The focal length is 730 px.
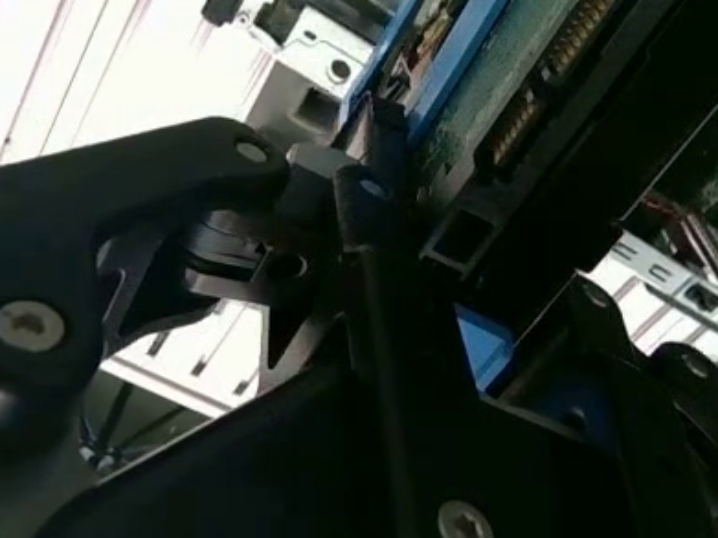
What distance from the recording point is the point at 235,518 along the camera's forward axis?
6.5 centimetres

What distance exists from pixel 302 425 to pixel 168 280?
0.127 ft

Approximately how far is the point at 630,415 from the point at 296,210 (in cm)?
5.7

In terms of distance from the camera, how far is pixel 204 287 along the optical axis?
0.109 m

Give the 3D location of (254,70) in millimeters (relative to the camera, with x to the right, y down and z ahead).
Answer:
(-68, -129, 469)

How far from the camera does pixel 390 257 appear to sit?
0.314ft

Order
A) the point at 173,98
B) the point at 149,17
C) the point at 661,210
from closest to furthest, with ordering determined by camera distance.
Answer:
1. the point at 661,210
2. the point at 149,17
3. the point at 173,98

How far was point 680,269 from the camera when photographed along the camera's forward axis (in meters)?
0.330

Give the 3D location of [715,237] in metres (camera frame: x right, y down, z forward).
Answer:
(0.232, -0.020, 0.460)

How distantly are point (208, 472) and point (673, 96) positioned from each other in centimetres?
8.3

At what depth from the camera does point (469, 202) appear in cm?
11.6

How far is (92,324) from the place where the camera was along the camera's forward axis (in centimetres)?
7.4

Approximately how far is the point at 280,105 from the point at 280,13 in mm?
197

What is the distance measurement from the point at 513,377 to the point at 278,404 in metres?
0.057

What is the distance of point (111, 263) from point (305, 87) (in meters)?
0.351

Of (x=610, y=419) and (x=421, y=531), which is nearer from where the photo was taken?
(x=421, y=531)

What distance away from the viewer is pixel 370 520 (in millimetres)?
69

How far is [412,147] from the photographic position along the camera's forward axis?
0.478 feet

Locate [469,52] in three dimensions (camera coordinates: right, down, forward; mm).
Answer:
(21, -42, 138)

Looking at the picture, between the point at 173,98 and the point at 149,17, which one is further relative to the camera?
the point at 173,98

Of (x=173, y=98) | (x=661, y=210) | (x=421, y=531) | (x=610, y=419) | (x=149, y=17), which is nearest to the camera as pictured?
(x=421, y=531)

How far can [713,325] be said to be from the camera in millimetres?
371

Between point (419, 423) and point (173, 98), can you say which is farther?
point (173, 98)
